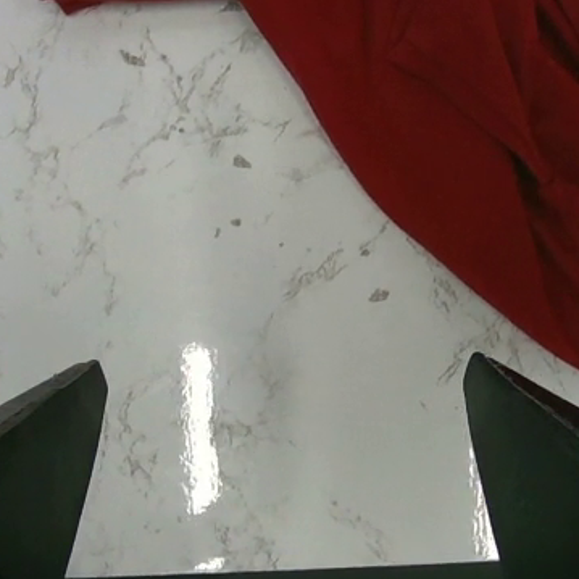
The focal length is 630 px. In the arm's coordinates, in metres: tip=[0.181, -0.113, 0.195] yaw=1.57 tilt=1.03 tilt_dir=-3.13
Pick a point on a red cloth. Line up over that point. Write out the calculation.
Red cloth: at (557, 87)
Going straight down, the gripper lands at: (291, 389)
Gap right in the image ≈ 0.140 m
Gap up in the image ≈ 0.154 m
Image right, in the arm's axes = (cos(yaw), sin(yaw)) = (cos(1.57), sin(1.57)) = (0.001, 1.000)
Image up, in the arm's axes = (-sin(yaw), cos(yaw)) = (-1.000, 0.001)
Move = gap right × image right + gap up × image up = 0.140 × (0.001, 1.000) + 0.154 × (-1.000, 0.001) = (-0.154, 0.140) m
Goal = tip + move = (0.181, -0.113) + (-0.154, 0.140) = (0.027, 0.027) m
Length of the move = √((-0.154)² + 0.140²) = 0.208 m
Lined up before moving (within 0.02 m)? 0.208 ≥ 0.02, so no
